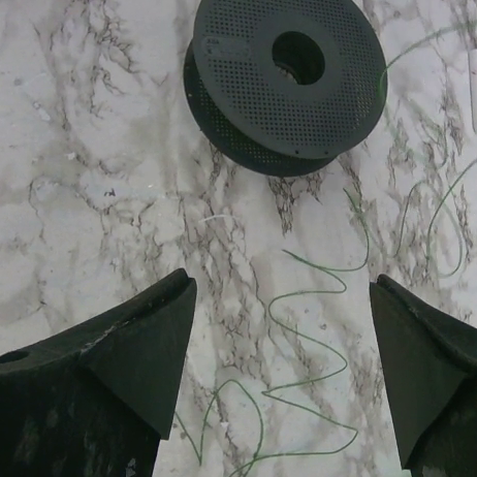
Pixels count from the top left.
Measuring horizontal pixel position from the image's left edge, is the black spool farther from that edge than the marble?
yes
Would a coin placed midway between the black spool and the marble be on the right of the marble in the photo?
yes
